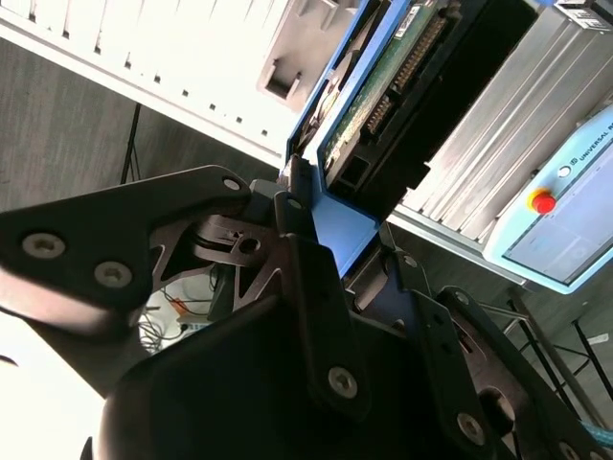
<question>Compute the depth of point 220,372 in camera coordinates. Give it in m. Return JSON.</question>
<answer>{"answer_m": 0.064}</answer>
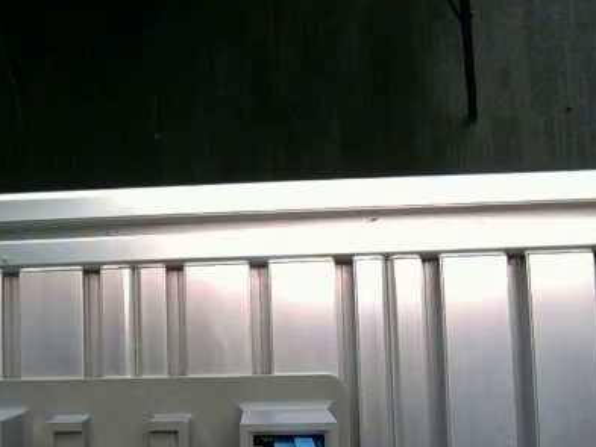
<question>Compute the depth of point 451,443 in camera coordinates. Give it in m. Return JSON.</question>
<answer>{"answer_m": 0.273}</answer>
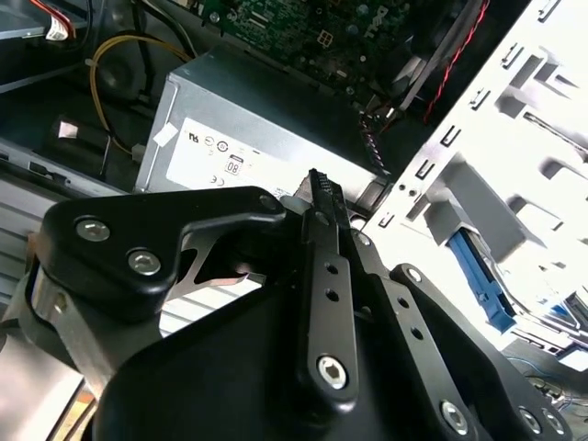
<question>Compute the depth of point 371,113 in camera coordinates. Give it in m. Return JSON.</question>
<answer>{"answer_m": 0.305}</answer>
